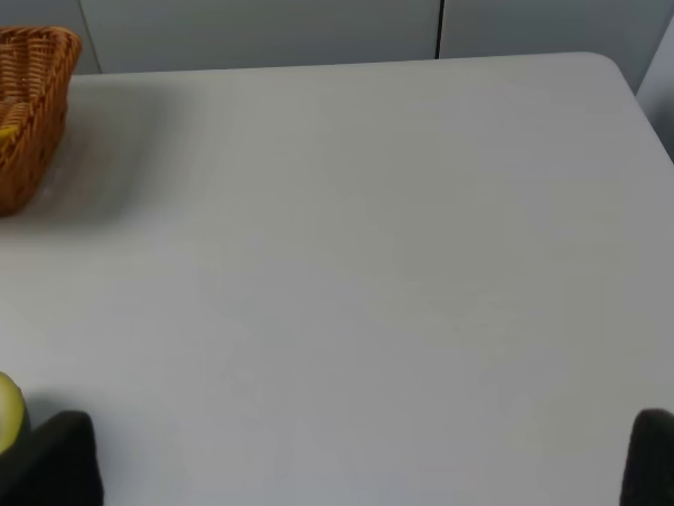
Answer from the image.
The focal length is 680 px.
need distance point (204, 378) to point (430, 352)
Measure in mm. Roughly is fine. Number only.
145
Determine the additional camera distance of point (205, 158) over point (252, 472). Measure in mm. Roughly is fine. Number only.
193
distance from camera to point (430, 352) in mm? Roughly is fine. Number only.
441
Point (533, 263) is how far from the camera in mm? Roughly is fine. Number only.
494
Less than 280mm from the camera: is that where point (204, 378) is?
no
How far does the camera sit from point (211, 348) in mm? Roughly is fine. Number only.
445
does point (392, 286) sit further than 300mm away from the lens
yes
